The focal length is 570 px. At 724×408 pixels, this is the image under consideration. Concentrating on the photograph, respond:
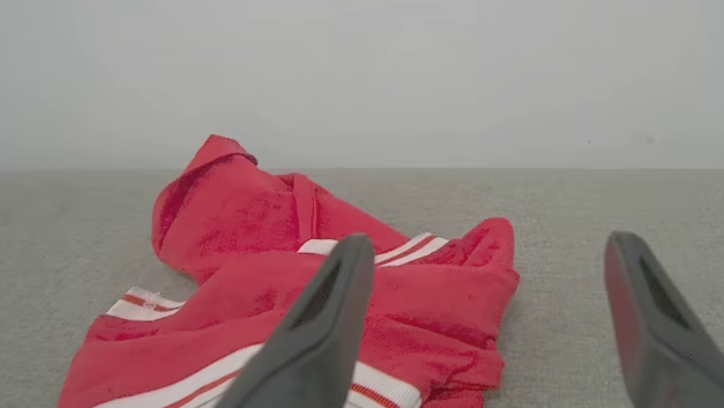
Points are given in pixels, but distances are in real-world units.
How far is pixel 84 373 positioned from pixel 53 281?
0.512ft

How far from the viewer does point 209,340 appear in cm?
24.2

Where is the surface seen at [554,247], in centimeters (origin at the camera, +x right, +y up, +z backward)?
(11.7, -2.8, -33.9)

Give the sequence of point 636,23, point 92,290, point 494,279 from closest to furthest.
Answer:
1. point 494,279
2. point 92,290
3. point 636,23

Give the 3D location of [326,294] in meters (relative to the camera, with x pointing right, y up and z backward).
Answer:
(-0.005, -0.014, -0.091)

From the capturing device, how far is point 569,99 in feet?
1.82

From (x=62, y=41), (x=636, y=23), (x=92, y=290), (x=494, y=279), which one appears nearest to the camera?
(x=494, y=279)

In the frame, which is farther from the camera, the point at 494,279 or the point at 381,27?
the point at 381,27

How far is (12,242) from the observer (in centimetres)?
45.8

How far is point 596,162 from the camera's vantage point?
58.2 cm

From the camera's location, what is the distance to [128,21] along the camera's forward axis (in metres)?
0.62

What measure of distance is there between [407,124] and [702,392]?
55.2cm

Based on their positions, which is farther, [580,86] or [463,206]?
[580,86]

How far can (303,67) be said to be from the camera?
600 mm

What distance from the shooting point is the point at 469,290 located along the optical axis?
23.5cm

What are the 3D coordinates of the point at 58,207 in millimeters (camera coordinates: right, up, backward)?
(-232, -1, -491)

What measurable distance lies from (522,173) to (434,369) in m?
0.25

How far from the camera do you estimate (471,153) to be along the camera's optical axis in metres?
0.61

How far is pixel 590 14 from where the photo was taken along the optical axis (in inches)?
19.92

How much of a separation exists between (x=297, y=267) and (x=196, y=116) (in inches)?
17.65

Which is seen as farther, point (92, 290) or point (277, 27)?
point (277, 27)

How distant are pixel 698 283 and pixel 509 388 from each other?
12.8 centimetres

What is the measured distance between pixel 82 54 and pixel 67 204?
22.9cm
